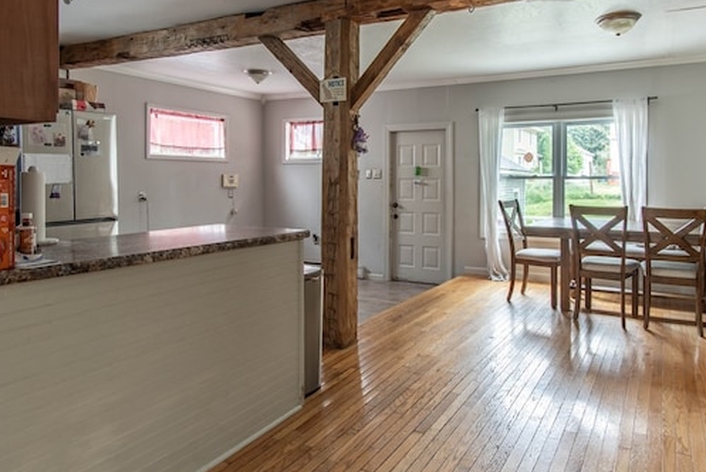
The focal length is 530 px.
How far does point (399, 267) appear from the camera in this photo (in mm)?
6858

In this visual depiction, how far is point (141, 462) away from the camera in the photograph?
73.9 inches

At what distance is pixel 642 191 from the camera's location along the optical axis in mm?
5298

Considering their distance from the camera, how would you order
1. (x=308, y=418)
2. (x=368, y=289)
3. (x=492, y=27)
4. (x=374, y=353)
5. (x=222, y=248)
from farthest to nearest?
(x=368, y=289), (x=492, y=27), (x=374, y=353), (x=308, y=418), (x=222, y=248)

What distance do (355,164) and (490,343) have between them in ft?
5.25

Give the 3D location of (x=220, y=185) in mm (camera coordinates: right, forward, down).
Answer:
(-1761, 7203, -676)

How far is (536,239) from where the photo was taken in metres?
6.03

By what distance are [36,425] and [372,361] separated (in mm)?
2111

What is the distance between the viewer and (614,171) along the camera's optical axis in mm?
5584

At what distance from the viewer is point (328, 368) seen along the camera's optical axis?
10.6ft

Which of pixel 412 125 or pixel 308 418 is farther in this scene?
pixel 412 125

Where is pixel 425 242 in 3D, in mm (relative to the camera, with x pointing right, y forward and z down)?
(933, 6697, 82)

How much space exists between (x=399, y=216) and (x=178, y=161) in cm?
283

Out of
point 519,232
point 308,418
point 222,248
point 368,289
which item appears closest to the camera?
point 222,248

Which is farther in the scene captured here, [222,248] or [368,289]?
[368,289]

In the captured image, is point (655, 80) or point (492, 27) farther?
point (655, 80)

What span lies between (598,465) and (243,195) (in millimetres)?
6223

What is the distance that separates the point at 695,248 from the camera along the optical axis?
13.2 feet

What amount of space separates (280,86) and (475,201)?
2925mm

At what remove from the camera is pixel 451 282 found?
19.9 ft

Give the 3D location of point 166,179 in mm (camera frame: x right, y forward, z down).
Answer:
(-2223, 6488, -673)

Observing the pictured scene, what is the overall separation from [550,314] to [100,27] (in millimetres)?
4545

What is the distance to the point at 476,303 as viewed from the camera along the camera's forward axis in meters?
4.99
